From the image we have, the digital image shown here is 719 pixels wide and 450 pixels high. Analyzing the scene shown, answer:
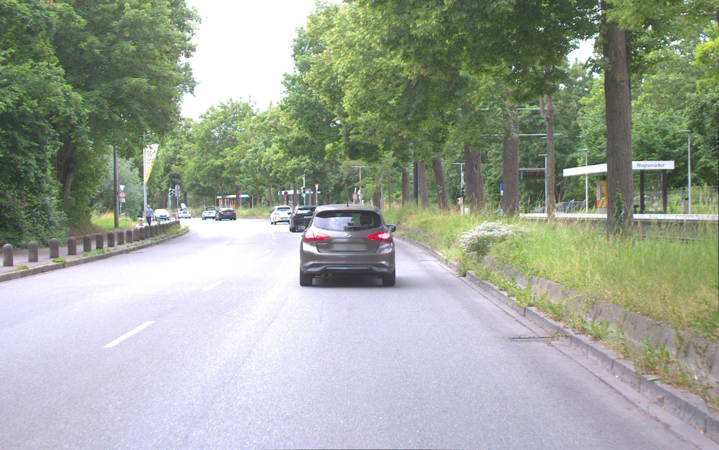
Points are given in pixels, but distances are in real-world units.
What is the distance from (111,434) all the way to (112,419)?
61 cm

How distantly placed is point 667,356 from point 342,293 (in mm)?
11859

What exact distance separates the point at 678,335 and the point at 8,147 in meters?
30.5

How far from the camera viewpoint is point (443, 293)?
22328 mm

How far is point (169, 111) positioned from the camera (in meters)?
56.7

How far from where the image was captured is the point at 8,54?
39.4 metres

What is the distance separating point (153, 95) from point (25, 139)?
1827cm

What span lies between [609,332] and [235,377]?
13.0 feet

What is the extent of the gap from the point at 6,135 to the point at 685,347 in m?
31.0

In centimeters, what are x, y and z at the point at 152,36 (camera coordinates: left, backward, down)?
(860, -5380, -767)

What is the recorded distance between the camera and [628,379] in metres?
11.3

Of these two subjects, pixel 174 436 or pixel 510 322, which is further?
pixel 510 322

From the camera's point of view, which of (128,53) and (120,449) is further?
(128,53)

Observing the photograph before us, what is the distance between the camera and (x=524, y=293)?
19344mm

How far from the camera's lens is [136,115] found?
6074cm

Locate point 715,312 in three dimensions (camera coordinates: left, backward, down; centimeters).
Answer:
(-290, -1041, 74)

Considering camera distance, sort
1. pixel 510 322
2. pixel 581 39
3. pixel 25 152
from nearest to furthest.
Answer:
pixel 510 322, pixel 581 39, pixel 25 152

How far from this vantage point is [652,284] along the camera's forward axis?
13.3 meters

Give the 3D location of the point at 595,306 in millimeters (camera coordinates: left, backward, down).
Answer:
(-2713, -14567, 966)

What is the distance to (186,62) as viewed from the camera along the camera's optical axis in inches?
2324

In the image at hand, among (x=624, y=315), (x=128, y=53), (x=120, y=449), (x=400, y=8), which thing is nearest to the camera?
(x=120, y=449)

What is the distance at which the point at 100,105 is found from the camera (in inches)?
2052

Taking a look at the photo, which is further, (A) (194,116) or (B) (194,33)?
(A) (194,116)
